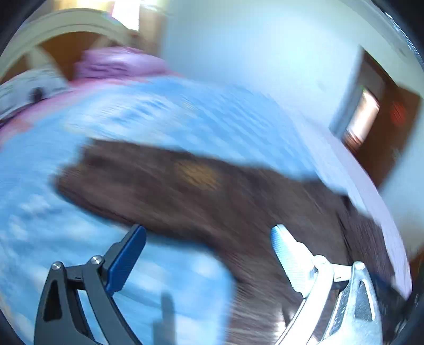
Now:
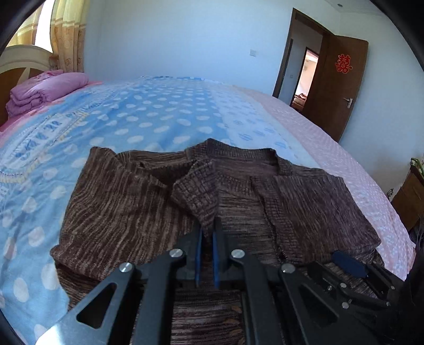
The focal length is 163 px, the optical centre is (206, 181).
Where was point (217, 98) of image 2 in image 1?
[299, 130]
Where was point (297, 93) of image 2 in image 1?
[349, 132]
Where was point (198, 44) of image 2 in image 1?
[272, 63]
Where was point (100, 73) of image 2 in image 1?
[172, 63]
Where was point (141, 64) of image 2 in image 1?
[215, 67]
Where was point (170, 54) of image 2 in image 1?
[244, 65]
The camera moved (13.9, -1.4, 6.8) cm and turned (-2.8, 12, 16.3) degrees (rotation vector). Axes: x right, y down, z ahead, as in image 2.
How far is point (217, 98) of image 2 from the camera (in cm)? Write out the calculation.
Match in image 1: (299, 130)
Lens distortion: too large to triangulate
Estimated depth ≈ 54.1 cm
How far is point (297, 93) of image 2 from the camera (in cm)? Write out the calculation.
Match in image 1: (349, 132)
Lens distortion: too large to triangulate
Estimated depth ≈ 331.1 cm
